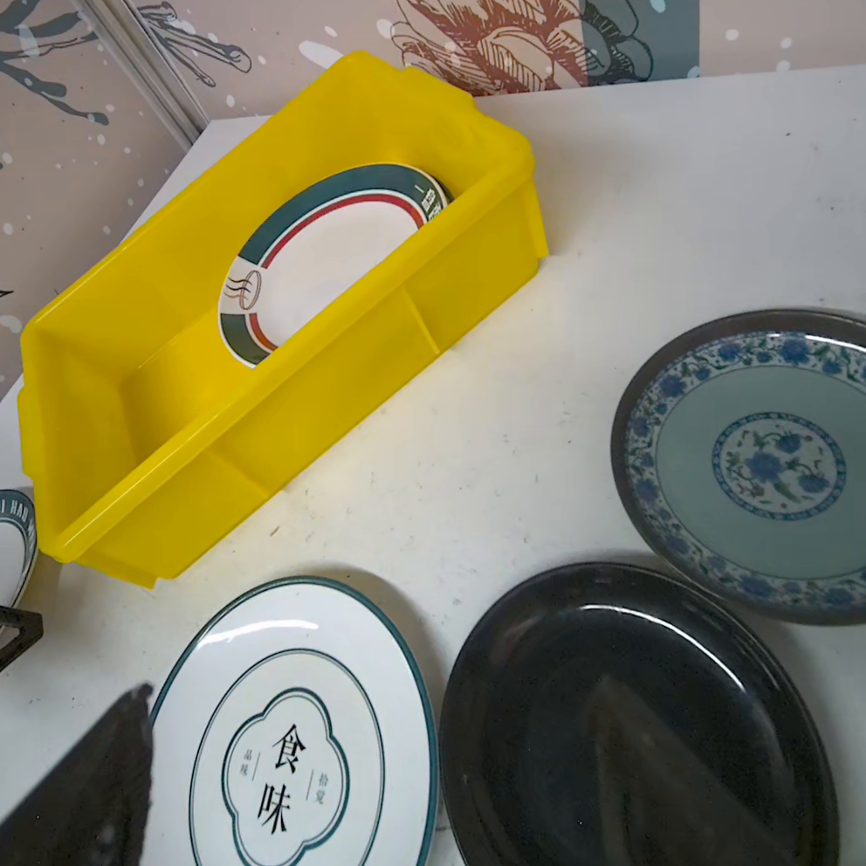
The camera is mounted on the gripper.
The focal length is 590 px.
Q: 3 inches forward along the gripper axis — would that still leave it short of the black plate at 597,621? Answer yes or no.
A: Yes.
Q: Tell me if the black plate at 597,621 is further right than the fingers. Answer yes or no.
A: Yes.
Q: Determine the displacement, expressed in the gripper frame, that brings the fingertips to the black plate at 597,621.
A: Right 4.1 inches; down 5.2 inches; forward 5.6 inches.
